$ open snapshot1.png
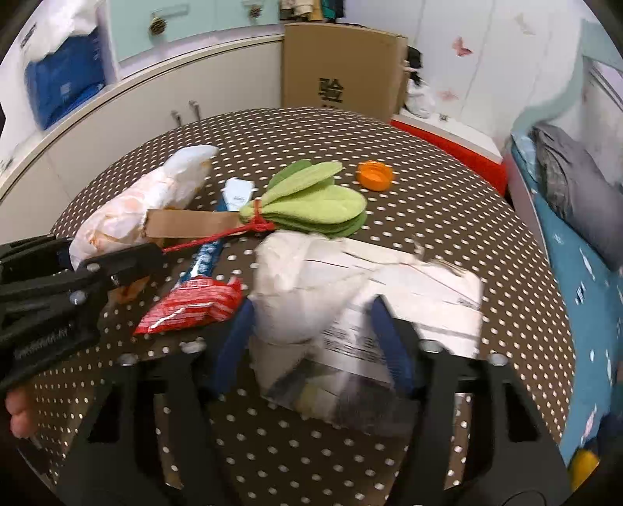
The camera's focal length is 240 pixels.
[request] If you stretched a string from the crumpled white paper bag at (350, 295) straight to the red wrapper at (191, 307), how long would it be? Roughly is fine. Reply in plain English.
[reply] I'd say 80 millimeters.
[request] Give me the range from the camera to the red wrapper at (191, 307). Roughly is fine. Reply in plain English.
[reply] Around 107 millimeters.
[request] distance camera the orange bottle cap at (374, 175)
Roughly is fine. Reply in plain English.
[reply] I'd say 195 millimeters.
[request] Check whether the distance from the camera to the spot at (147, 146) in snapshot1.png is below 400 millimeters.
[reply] Yes
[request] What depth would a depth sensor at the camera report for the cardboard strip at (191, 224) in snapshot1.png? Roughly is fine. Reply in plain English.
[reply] Around 125 millimeters.
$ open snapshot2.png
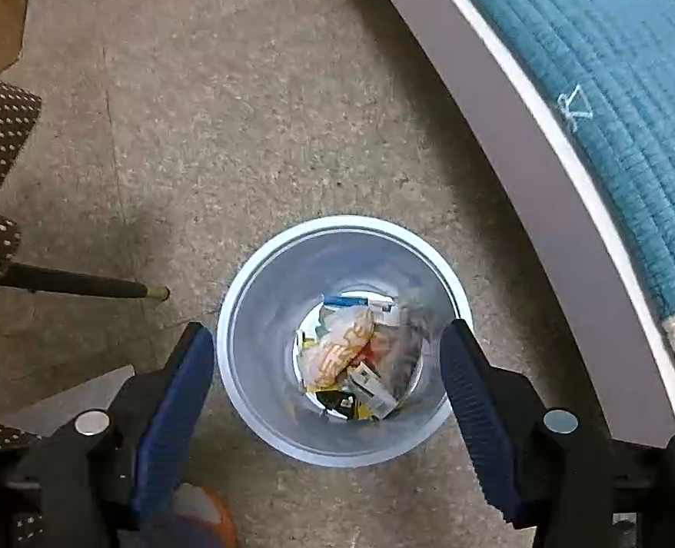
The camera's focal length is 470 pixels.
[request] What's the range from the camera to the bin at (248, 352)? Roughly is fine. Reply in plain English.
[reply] About 511 millimeters from the camera.
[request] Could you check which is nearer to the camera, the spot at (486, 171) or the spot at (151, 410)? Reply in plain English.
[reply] The spot at (151, 410) is closer.
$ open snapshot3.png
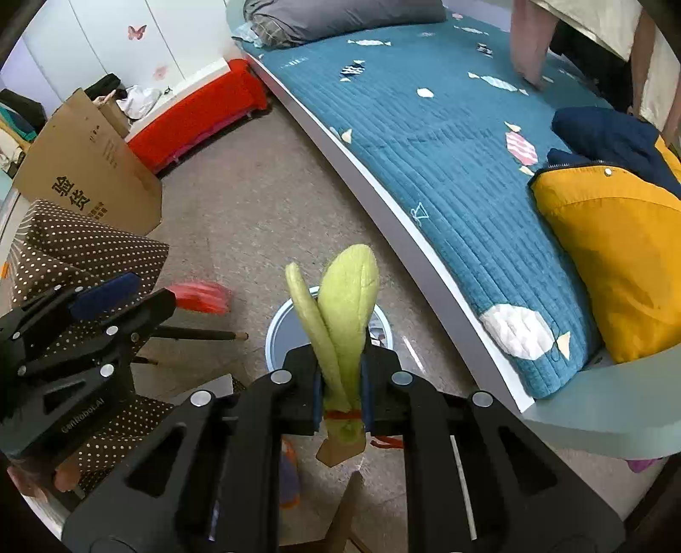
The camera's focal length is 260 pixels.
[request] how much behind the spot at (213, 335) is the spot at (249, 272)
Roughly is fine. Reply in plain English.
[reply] 252 millimeters more distance.
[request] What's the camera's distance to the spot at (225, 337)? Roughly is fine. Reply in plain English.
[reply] Around 664 millimeters.
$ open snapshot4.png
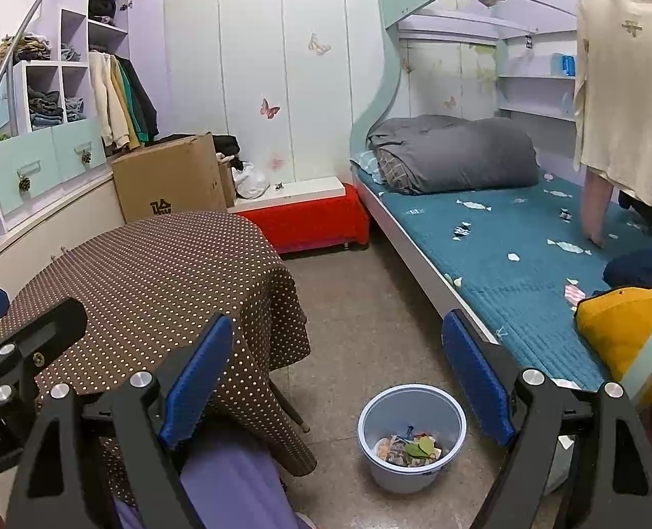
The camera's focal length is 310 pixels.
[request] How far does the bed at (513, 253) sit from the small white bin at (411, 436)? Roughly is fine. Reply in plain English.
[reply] Close to 641 millimeters.
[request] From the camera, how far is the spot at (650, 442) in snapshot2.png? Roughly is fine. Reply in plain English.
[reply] Roughly 310 millimeters.
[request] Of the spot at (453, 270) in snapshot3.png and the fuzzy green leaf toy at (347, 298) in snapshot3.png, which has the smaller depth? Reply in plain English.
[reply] The fuzzy green leaf toy at (347, 298) in snapshot3.png is nearer.
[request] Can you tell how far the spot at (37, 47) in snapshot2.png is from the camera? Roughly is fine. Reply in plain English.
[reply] I'd say 939 millimeters.
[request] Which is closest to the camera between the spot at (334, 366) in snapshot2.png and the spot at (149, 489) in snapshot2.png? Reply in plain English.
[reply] It looks like the spot at (149, 489) in snapshot2.png is nearer.
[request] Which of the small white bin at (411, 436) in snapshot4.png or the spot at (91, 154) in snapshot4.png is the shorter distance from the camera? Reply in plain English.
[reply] It looks like the small white bin at (411, 436) in snapshot4.png is nearer.
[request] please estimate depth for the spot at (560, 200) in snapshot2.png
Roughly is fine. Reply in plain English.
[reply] The spot at (560, 200) in snapshot2.png sits about 347 millimeters away.
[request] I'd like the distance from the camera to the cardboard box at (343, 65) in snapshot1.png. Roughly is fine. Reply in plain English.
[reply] It's roughly 706 millimeters from the lens.
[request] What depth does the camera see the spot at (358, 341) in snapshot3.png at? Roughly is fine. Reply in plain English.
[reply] Somewhere near 98 millimeters.
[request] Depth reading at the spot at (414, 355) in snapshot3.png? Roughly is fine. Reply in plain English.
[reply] About 670 millimeters.
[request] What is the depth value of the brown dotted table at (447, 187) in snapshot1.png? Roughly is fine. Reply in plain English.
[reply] The brown dotted table at (447, 187) in snapshot1.png sits about 211 millimeters away.
